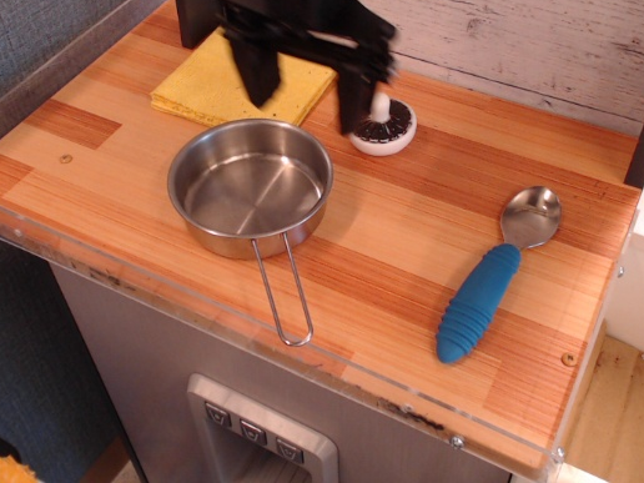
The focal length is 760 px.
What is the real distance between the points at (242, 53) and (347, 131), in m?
0.070
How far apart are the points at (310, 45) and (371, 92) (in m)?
0.045
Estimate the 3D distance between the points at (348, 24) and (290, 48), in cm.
4.1
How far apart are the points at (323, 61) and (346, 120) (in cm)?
3.4
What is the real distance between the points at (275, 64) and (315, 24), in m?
0.068
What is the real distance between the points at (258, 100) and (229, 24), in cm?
4.9
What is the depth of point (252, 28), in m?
0.407
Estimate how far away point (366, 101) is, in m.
0.421
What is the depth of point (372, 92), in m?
0.415
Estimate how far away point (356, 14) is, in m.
0.380
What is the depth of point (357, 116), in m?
0.402
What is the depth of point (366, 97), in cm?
41.9
